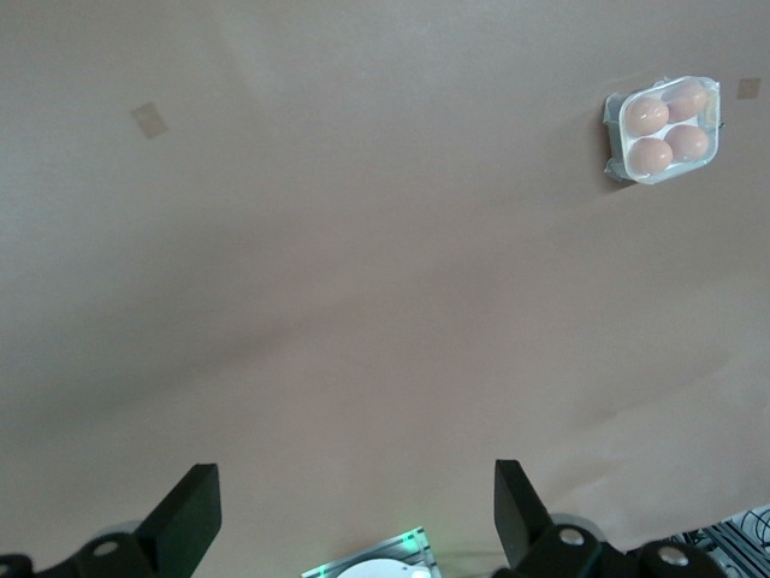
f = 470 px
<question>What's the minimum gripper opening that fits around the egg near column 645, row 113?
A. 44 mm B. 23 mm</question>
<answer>A.</answer>
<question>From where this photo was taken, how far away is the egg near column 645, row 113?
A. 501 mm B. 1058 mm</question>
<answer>A.</answer>
